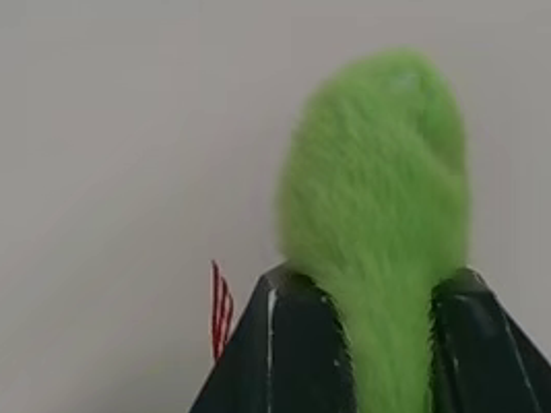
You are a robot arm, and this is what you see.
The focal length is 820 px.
Depth of the spot at pixel column 382, row 335 from the viewer?
=> 7.5 centimetres
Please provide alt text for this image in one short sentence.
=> A fuzzy green object is held between two dark gripper fingers above a plain pale surface, with red strands nearby.
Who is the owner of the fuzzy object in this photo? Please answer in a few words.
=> The photo cannot tell.
Estimate the camera's range to the spot at pixel column 304, row 259.
=> 8.4 centimetres
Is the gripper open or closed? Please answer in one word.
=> Closed
Is the spot at pixel column 440, row 407 out past 10 centimetres from the camera? Write 1 for yes and 0 for no.
=> 0
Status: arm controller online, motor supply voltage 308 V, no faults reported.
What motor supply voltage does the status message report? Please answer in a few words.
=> 308 V
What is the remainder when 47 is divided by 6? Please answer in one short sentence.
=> The remainder is 5.
Distance of the green fuzzy tag near column 380, row 157 from the lens?
=> 8.7 centimetres
